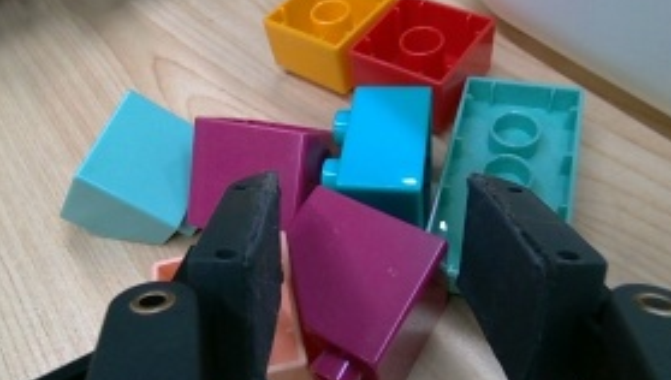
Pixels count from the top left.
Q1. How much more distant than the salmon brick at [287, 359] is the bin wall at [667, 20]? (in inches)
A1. I'd say 1 inch.

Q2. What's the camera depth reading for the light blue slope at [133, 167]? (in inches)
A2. The depth is 5 inches.

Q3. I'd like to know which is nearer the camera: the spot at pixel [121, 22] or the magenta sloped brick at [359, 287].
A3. I'd say the magenta sloped brick at [359, 287].

